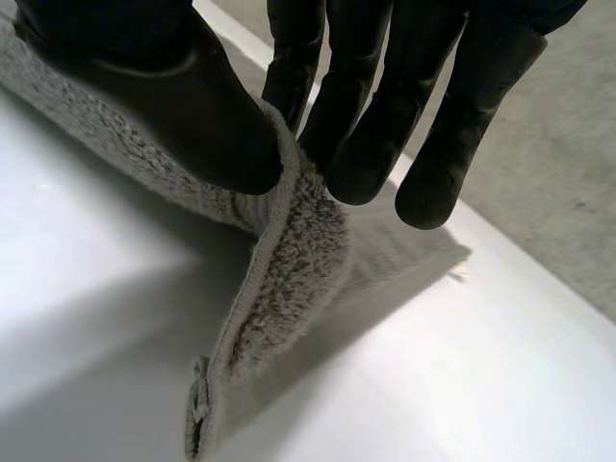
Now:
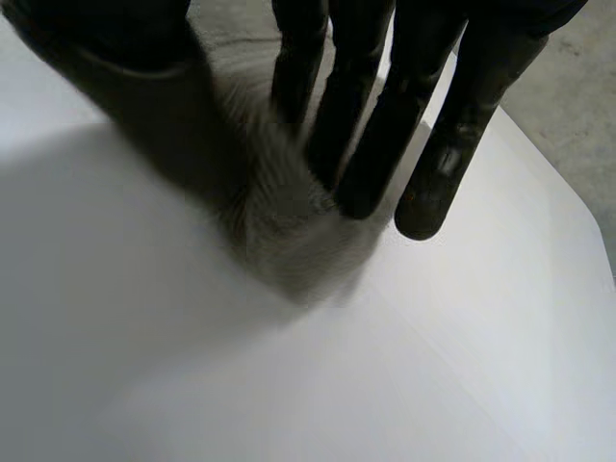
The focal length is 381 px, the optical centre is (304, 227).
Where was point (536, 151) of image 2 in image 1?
[578, 298]
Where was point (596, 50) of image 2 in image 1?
[609, 208]
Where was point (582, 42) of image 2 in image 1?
[594, 203]
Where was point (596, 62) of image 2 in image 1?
[612, 218]
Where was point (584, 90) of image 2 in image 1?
[609, 242]
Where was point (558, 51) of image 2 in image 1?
[574, 210]
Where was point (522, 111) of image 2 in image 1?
[553, 261]
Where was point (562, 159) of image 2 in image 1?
[606, 304]
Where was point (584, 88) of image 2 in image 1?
[608, 239]
